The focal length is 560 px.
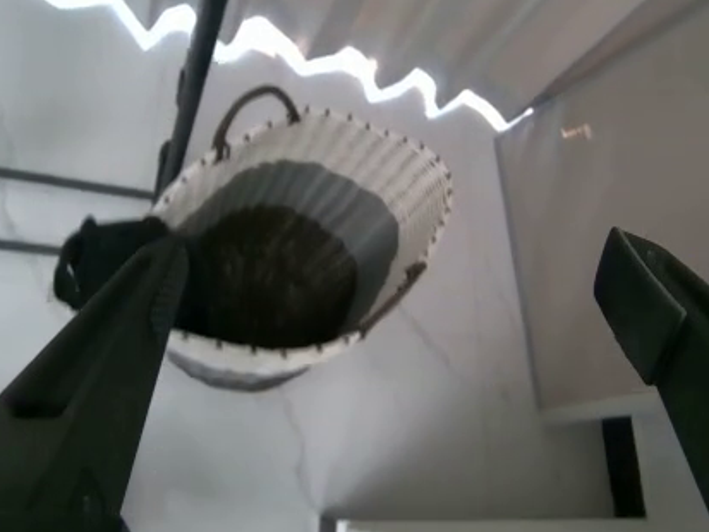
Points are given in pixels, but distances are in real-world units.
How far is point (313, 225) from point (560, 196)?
0.678 m

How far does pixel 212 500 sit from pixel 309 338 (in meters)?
0.341

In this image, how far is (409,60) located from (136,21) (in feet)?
2.255

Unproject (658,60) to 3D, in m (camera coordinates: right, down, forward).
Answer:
(0.674, -0.456, 1.229)

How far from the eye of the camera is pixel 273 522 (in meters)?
1.036

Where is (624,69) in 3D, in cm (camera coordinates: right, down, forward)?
(63.3, -46.2, 130.2)

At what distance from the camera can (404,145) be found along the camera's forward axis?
2.931 feet

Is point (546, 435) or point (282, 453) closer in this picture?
point (282, 453)

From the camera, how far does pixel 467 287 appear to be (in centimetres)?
137.9

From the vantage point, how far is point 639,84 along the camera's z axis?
1258 mm

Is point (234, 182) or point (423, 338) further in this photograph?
point (423, 338)

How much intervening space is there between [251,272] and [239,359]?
47.8 centimetres

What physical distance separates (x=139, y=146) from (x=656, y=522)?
139.1 cm

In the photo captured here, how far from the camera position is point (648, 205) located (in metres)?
1.196

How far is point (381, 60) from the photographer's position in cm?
148.6

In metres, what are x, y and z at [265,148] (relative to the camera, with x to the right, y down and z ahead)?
(-0.136, -0.179, 0.848)

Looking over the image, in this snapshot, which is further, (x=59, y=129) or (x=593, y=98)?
(x=593, y=98)

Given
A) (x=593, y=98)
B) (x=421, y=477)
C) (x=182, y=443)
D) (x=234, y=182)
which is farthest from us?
(x=593, y=98)

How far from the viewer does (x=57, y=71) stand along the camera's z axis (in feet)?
3.694

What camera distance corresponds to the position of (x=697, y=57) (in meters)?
1.150

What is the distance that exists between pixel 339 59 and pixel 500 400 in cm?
93.6

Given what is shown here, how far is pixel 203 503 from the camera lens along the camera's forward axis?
0.996m

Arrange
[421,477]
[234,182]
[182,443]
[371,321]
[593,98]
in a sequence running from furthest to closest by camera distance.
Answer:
[593,98] > [421,477] > [182,443] > [234,182] > [371,321]
